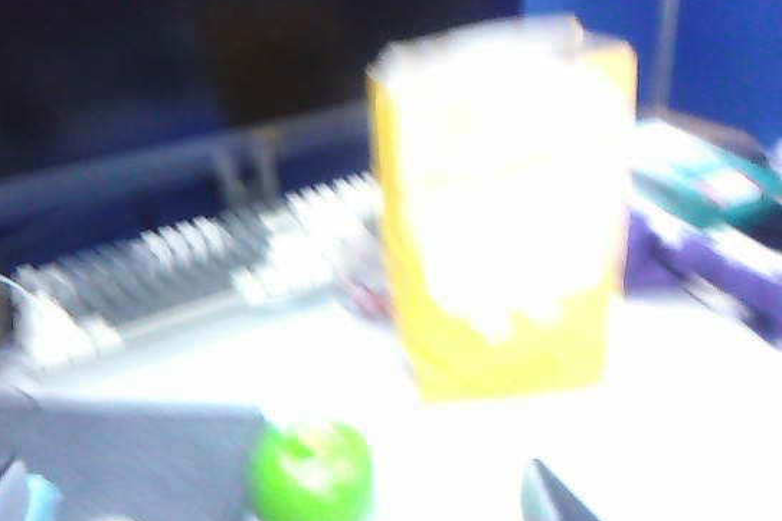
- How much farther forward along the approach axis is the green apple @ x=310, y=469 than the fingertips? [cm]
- The green apple @ x=310, y=469 lies ahead of the gripper tips, along the gripper axis, by 20.0 centimetres.
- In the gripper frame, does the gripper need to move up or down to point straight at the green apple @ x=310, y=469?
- In the end effector's frame, pointing straight at the green apple @ x=310, y=469 requires the gripper to move down.
